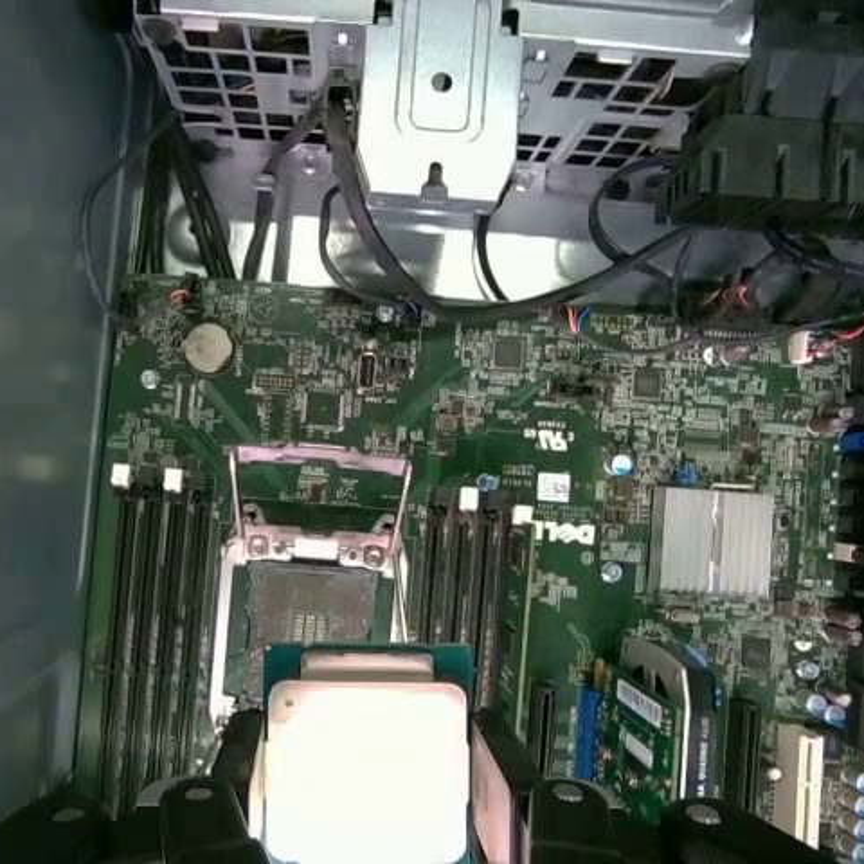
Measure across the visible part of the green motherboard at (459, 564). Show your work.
True size ~ 30.1 cm
Edges: (96, 539), (830, 590)
Size in pixels = sqrt((830 - 96)**2 + (590 - 539)**2) = 736 px
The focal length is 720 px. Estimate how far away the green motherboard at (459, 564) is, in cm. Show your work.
Distance from the camera = focal length * true size / size in pixels = 720 * 30.1 / 736 = 29.4 cm
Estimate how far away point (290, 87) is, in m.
0.261
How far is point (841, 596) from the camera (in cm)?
28.7
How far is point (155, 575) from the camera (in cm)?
28.9
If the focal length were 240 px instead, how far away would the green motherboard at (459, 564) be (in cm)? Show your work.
Distance from the camera = focal length * true size / size in pixels = 240 * 30.1 / 736 = 9.8 cm
